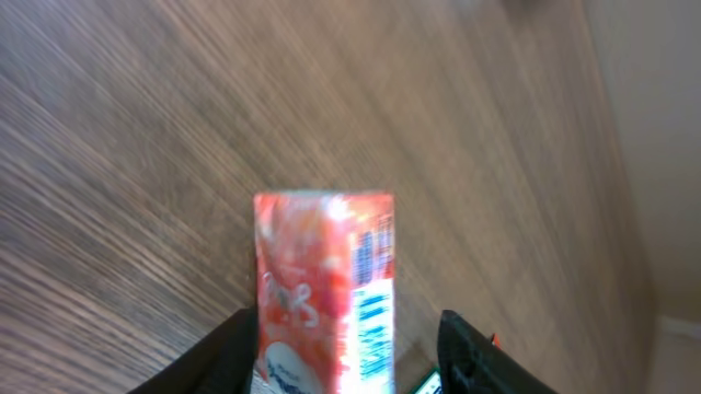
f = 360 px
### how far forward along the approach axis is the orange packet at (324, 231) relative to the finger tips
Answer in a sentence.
To be level with the orange packet at (324, 231), the gripper must still advance 1.3 centimetres.

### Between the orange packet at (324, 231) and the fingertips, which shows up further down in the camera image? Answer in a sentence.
In the camera image, the fingertips appear further down.

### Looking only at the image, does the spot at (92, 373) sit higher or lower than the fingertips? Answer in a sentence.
The spot at (92, 373) is lower in the image.

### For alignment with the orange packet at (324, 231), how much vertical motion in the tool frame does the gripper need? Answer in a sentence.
The TCP, moving up or down in the tool frame to center on the orange packet at (324, 231), needs to go 2.2 centimetres up.

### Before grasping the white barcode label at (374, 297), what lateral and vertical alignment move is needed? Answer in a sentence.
To center the white barcode label at (374, 297) on the tool axis, the gripper moves 0.8 centimetres right and 0.3 centimetres up.

